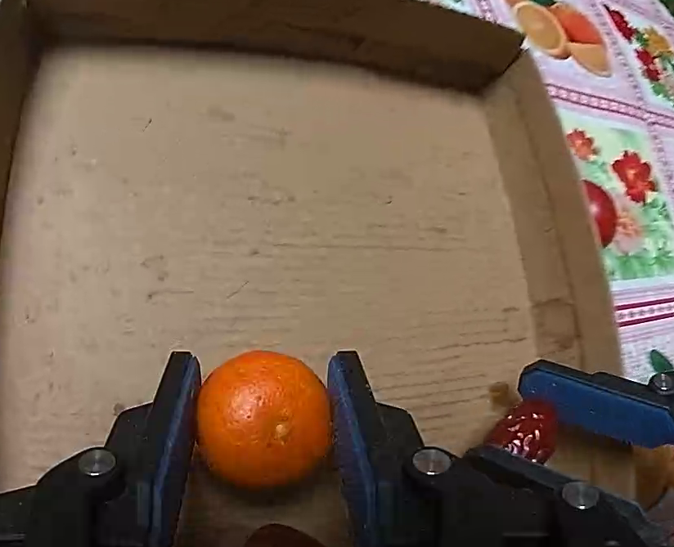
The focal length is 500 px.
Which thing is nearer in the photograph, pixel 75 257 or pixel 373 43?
pixel 75 257

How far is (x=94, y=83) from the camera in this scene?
153 mm

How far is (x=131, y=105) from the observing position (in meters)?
0.156

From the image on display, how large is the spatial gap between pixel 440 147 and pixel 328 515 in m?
0.146

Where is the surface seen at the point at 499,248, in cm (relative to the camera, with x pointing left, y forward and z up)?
(-6.6, 19.8, 0.9)

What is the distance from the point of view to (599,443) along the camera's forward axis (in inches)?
6.51

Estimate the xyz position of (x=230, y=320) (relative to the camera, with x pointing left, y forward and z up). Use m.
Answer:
(0.032, 0.148, -0.014)

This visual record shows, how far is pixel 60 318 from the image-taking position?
12.9 centimetres

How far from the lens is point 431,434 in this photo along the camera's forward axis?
0.532ft

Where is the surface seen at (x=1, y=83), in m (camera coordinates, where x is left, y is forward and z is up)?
(0.102, 0.121, 0.058)

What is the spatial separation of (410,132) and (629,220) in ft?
0.457

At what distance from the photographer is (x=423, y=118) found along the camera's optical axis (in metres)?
0.203

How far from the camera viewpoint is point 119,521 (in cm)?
6.8

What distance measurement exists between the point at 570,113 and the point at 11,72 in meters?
0.265

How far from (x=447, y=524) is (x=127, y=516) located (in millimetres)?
50

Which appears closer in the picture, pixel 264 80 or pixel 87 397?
pixel 87 397

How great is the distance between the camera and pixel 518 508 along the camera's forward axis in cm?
7.6

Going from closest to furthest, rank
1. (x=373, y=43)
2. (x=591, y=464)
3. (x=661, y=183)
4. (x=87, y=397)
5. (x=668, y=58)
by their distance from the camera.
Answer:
1. (x=87, y=397)
2. (x=591, y=464)
3. (x=373, y=43)
4. (x=661, y=183)
5. (x=668, y=58)

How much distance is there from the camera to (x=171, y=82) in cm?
16.4

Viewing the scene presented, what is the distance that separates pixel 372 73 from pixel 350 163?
4.8 centimetres

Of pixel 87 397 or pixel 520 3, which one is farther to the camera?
pixel 520 3

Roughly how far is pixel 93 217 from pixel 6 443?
0.074 m

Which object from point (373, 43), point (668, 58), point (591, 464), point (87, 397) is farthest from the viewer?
point (668, 58)
